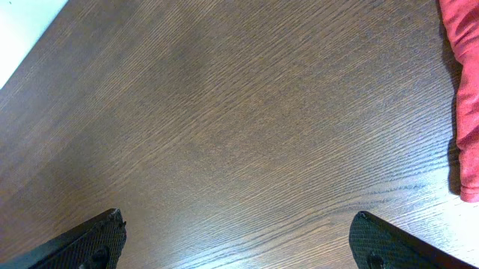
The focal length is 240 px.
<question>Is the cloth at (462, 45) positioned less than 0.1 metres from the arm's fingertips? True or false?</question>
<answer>false</answer>
